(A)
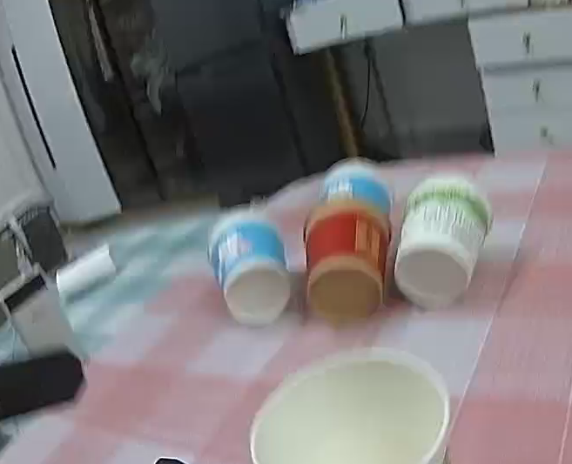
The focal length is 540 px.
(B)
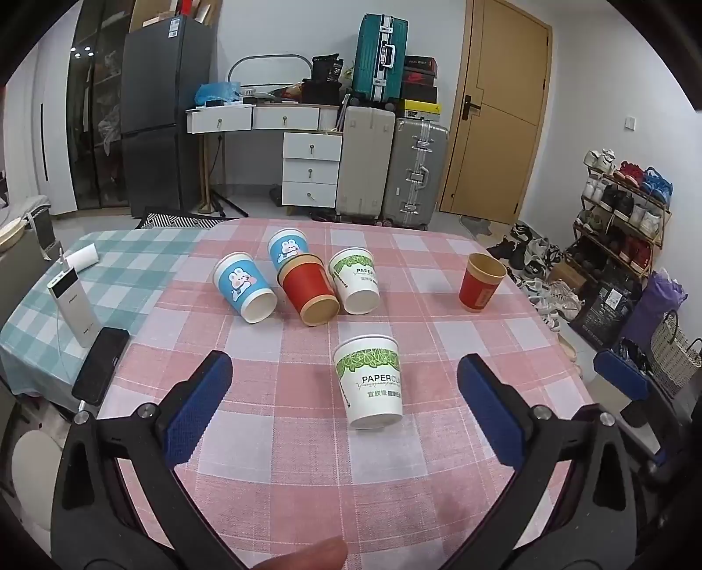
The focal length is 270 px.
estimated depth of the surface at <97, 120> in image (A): 272 centimeters
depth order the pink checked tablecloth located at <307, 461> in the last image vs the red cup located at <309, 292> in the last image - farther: the red cup
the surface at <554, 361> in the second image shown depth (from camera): 34 centimeters
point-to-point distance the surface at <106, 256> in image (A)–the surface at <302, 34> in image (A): 116 centimeters
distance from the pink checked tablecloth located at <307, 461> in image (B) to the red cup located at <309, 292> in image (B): 21 centimeters
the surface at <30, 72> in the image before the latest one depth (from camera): 278 centimeters
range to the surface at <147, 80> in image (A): 244 centimeters
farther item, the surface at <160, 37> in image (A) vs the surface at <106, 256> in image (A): the surface at <160, 37> in image (A)
